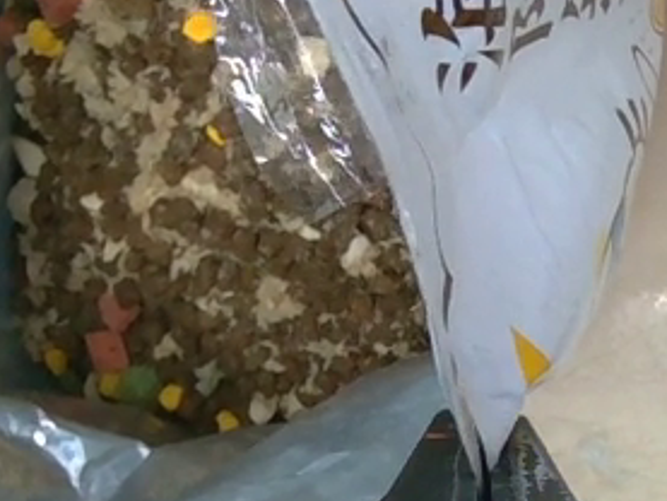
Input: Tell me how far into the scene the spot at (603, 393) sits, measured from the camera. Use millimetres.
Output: Around 388 mm.
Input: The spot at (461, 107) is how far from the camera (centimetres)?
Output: Around 12.0 cm.
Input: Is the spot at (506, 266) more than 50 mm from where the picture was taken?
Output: Yes.
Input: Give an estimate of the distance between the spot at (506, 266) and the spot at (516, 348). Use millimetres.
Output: Around 10 mm.
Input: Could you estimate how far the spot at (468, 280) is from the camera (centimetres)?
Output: Around 11.6 cm.
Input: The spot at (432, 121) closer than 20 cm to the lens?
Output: Yes.
